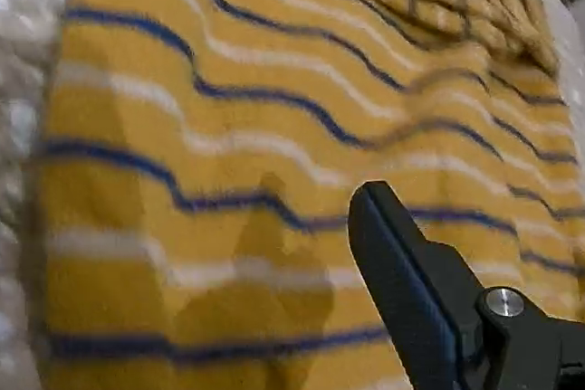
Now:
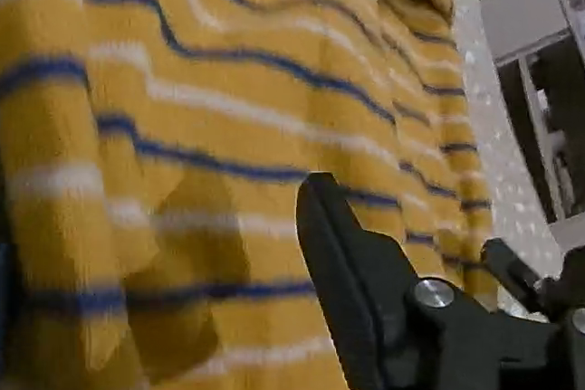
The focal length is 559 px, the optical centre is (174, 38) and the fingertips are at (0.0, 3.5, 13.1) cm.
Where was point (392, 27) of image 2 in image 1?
[503, 102]
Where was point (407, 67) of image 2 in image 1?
[520, 143]
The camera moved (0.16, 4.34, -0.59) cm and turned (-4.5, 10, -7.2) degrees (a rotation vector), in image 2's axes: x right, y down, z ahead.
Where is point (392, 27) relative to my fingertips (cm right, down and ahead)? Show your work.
Same point in image 1: (503, 102)
Lens distortion: too large to triangulate
Depth by eye ≈ 34.2 cm
Right of the camera ≈ 14.1 cm
Down from the camera ≈ -0.7 cm
Offset = (right, down, depth) - fingertips = (14.1, -0.7, 34.2) - (0.0, 3.5, 13.1) = (14.1, -4.2, 21.1) cm
Between the fingers? no
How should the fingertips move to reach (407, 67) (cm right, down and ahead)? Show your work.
Same point in image 1: (520, 143)
Lens distortion: too large to triangulate
Depth by eye ≈ 33.2 cm
Right of the camera ≈ 14.7 cm
Down from the camera ≈ 1.8 cm
Offset = (right, down, depth) - fingertips = (14.7, 1.8, 33.2) - (0.0, 3.5, 13.1) = (14.7, -1.7, 20.1) cm
Between the fingers? no
